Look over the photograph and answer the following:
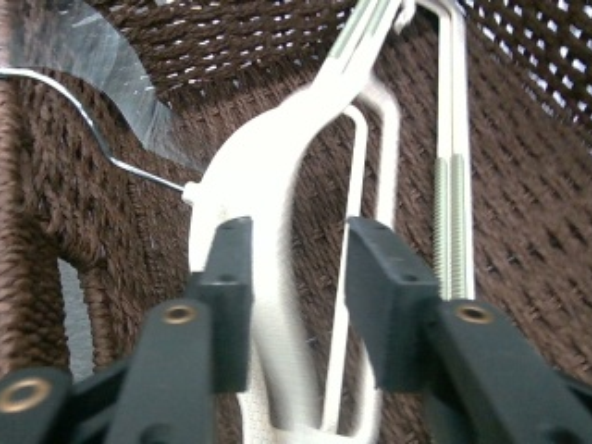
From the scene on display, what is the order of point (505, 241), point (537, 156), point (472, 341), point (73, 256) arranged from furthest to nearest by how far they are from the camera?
point (537, 156) > point (505, 241) > point (73, 256) > point (472, 341)

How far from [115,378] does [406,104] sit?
0.239m

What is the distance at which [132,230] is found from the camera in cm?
20.9

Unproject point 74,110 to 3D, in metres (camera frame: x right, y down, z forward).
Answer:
(-0.103, -0.052, 0.180)

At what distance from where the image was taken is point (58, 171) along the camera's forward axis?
0.137 meters

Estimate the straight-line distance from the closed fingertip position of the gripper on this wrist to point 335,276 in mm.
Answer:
100

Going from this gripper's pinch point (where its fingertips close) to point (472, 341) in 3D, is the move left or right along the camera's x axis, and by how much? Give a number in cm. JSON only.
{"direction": "right", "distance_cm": 2.5}

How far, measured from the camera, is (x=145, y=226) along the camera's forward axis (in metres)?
0.229

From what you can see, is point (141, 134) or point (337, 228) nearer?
point (337, 228)

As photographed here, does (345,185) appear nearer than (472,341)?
No

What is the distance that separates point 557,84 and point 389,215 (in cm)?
12.8

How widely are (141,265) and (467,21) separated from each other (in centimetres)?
26.9

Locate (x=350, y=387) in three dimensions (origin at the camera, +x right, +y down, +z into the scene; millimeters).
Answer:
(25, 77, 187)

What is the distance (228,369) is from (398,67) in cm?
24.9

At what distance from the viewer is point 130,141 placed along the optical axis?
0.258 m

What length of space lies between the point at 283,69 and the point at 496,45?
0.462 ft

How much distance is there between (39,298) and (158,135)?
0.178 meters

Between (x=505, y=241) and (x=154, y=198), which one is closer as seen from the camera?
(x=505, y=241)

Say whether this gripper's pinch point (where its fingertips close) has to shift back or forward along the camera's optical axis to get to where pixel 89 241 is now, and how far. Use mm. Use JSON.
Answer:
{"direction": "forward", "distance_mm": 29}

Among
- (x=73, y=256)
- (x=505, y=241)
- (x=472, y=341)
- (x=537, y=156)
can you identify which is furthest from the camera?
(x=537, y=156)

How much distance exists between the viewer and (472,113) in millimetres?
251

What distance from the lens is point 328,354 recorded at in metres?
0.194

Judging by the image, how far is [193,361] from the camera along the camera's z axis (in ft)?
0.191

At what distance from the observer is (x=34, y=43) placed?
16.2cm

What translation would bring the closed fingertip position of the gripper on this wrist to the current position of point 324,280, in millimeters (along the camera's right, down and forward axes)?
(13, 23, 95)

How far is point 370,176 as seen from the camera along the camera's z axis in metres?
0.235

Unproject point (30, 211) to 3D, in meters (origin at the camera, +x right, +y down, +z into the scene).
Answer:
(-0.076, -0.003, 0.109)
